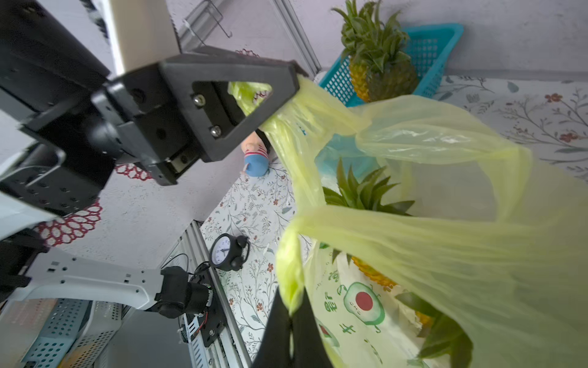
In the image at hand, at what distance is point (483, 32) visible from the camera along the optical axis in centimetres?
39.9

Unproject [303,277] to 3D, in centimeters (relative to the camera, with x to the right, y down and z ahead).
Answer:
(0.5, 3.8, 8.7)

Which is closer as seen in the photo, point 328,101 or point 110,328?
point 328,101

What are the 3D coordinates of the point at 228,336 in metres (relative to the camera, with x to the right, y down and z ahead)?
(-0.142, 0.328, 0.462)

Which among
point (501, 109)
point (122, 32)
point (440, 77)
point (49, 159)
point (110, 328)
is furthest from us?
point (110, 328)

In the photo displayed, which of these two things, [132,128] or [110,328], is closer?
[132,128]

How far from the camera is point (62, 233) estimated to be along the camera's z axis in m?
0.58

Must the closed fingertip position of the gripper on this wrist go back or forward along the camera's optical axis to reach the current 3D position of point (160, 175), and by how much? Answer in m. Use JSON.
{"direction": "forward", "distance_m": 0.051}

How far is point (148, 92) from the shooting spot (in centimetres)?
12.5

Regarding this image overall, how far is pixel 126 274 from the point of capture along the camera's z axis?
15.36 inches

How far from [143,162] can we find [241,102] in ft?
0.26

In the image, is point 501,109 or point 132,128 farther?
point 501,109

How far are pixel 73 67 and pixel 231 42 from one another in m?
0.60

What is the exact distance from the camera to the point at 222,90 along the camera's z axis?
0.14m

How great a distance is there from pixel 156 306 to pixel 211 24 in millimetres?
672

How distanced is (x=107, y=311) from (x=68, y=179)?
2.613 ft

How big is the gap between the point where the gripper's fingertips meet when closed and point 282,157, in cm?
9.0

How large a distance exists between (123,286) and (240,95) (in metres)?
0.43

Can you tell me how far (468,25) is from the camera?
40.6 cm

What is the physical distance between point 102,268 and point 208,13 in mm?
616

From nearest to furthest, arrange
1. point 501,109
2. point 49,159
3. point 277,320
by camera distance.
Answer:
point 277,320 < point 49,159 < point 501,109

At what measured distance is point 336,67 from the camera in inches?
21.44

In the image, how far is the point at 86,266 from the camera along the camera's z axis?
0.35 m

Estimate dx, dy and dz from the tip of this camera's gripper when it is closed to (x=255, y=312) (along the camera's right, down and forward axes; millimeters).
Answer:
(-79, 221, 359)

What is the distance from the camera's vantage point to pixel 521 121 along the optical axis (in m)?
0.34

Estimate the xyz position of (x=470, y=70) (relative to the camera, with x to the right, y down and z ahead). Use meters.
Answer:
(0.398, -0.227, 0.456)

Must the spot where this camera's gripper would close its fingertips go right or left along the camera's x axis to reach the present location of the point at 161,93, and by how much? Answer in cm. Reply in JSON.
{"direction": "left", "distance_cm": 8.3}
